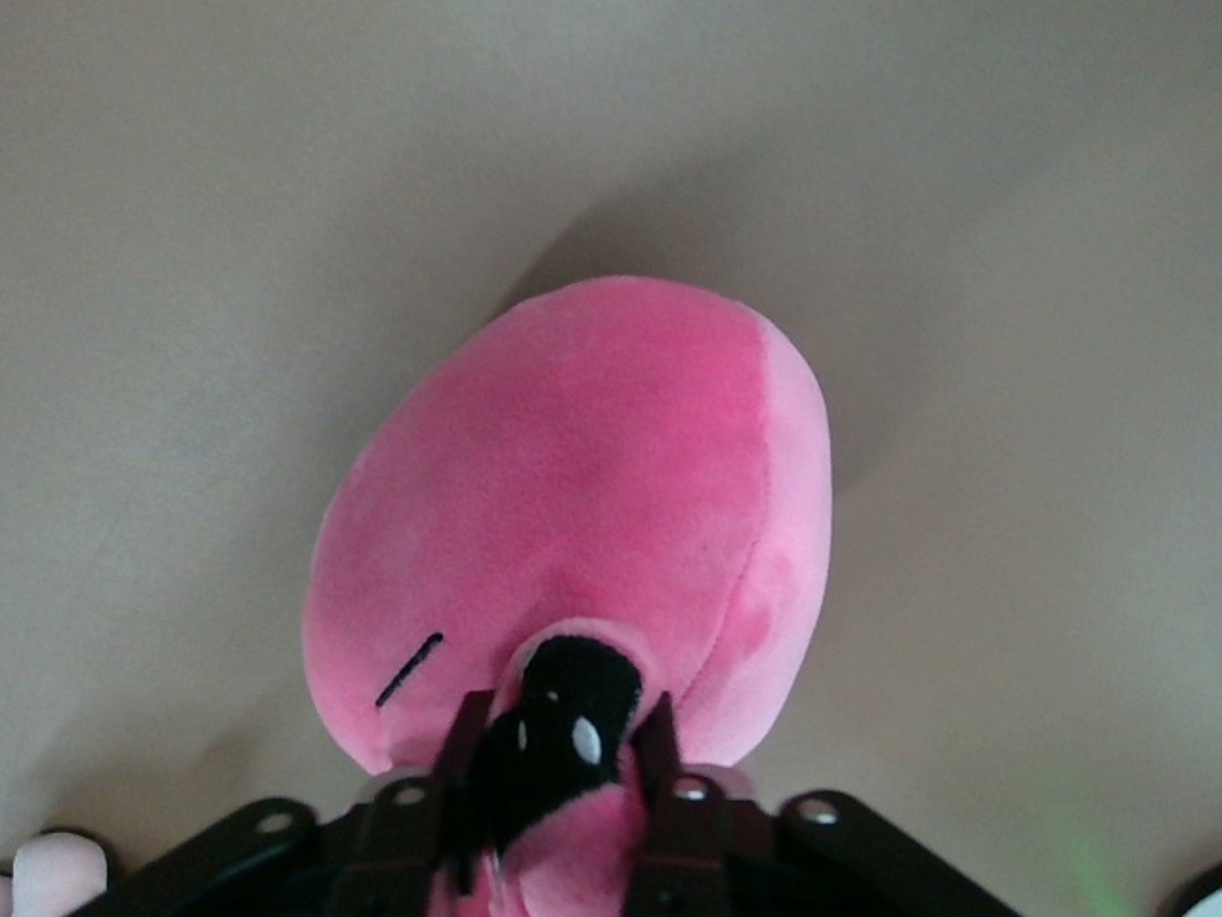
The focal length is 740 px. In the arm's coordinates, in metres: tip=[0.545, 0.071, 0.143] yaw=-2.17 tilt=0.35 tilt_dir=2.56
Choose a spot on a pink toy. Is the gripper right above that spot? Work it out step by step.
Pink toy: at (583, 524)
Going straight down, the gripper lands at: (581, 443)
Gap right in the picture ≈ 0.005 m
Gap up in the picture ≈ 0.044 m (measured in the arm's xy plane; from this camera angle, the point appears below the landing spot)
Picture right, in the arm's axes = (cos(yaw), sin(yaw)) = (cos(-2.17), sin(-2.17)) = (-0.564, -0.826)
Picture up, in the arm's axes = (-sin(yaw), cos(yaw)) = (0.826, -0.564)
Move = gap right * picture right + gap up * picture up = 0.005 * (-0.564, -0.826) + 0.044 * (0.826, -0.564) = (0.034, -0.029) m
New position = tip + move = (0.545, 0.071) + (0.034, -0.029) = (0.579, 0.042) m
Length of the move = sqrt(0.034^2 + (-0.029)^2) = 0.045 m
Lined up (within 0.02 m)? 0.045 >= 0.02, so no
